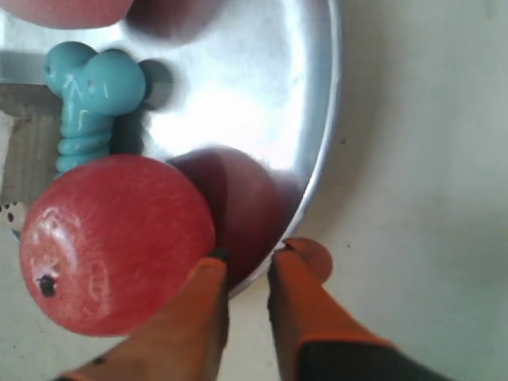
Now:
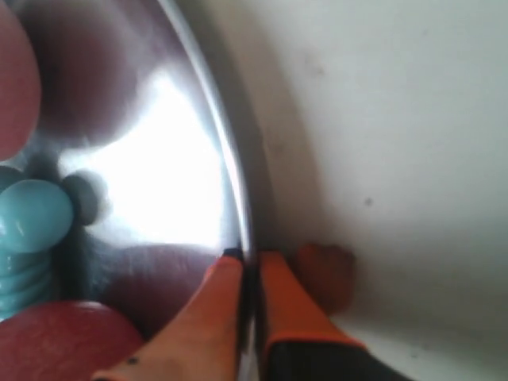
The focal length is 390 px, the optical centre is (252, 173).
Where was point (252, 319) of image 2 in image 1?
on the gripper
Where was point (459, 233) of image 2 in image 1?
[387, 170]
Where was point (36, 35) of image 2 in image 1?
out of view
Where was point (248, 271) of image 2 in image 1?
on the gripper
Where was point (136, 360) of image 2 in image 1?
on the gripper
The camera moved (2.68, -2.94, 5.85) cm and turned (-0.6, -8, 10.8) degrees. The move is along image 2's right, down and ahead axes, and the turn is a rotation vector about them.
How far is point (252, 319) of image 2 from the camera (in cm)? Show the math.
In image 1: it moves with the camera, so can't triangulate
Depth by eye ≈ 11.4 cm
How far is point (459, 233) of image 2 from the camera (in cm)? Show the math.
In image 1: (387, 170)
Lens distortion: small
Corrected for the turn = (387, 170) rotated by (0.6, 8, -10.8) degrees = (448, 133)
Shift in y = 133 - 233 = -100 px
Pixels from centre = 133 - 173 = -40 px
Depth = (focal length * move down - pixels from centre * move ahead) / shift = (390 * (-2.94) - (-40) * 5.85) / (-100) = (-1146.6 - (-234)) / (-100) = -912.6 / (-100) = 9.1 cm
